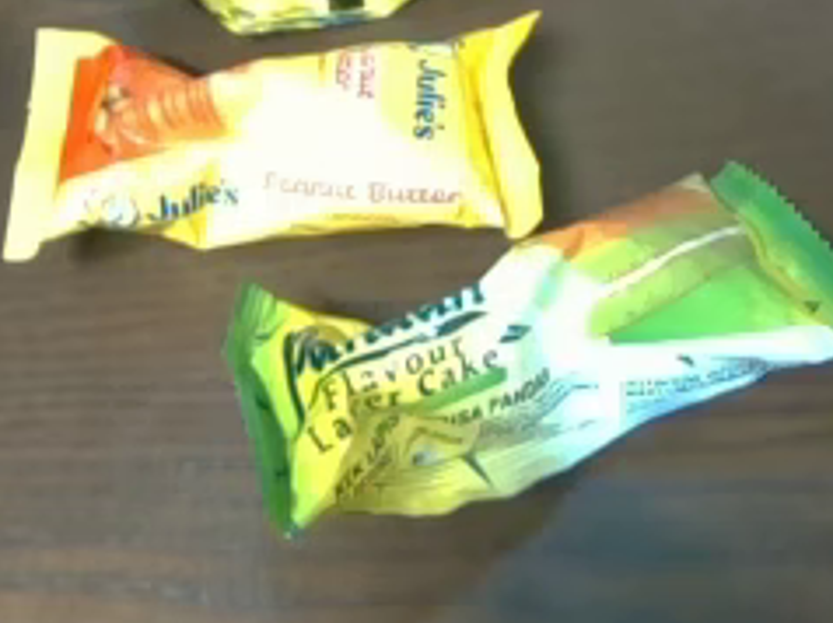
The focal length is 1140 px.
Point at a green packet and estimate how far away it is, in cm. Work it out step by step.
Position in the image: (649, 306)
Opposite edges: (537, 236), (592, 453)
Span in the image = √((592 − 537)² + (453 − 236)²) = 224 px
Physical span ≈ 4.3 cm
Distance from the camera = focal length × physical span / span in the image = 1140 × 4.3 / 224 = 21.9 cm
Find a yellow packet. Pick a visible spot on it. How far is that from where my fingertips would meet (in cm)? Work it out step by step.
Where the fingertips would meet: pixel (304, 582), depth ≈ 9.5 cm
Yellow packet: pixel (344, 138), depth ≈ 25.2 cm
Ahead = object depth − fingertip depth = 25.2 − 9.5 = 15.7 cm
Right of the fingertips ≈ 0.9 cm
Down from the fingertips ≈ -4.1 cm
Straight-line distance = √(ahead² + right² + down²) = √(15.7² + 0.9² + (-4.1)²) = 16.3 cm
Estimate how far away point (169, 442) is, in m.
0.23
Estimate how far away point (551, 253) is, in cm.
20.9
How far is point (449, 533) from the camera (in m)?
0.21
